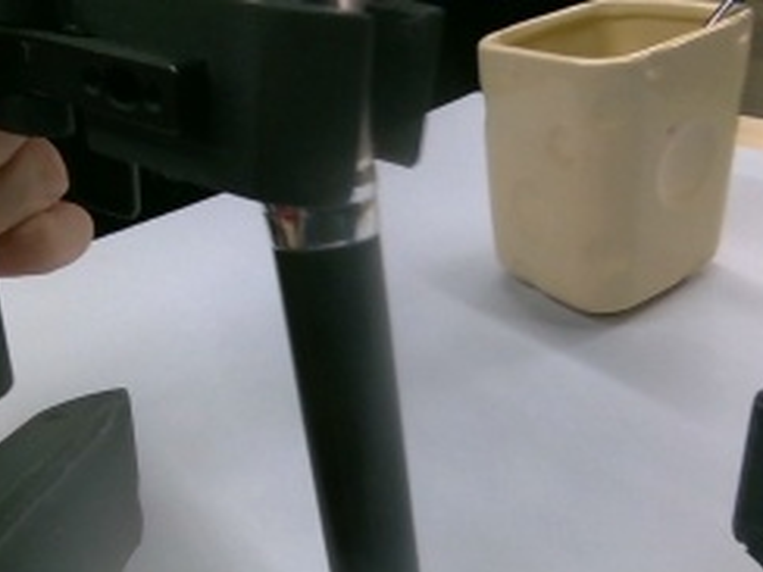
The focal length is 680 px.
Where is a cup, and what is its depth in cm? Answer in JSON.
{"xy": [611, 76], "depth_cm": 23.0}
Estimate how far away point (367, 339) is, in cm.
9.3
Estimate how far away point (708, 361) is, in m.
0.262
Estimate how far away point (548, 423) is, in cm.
25.1
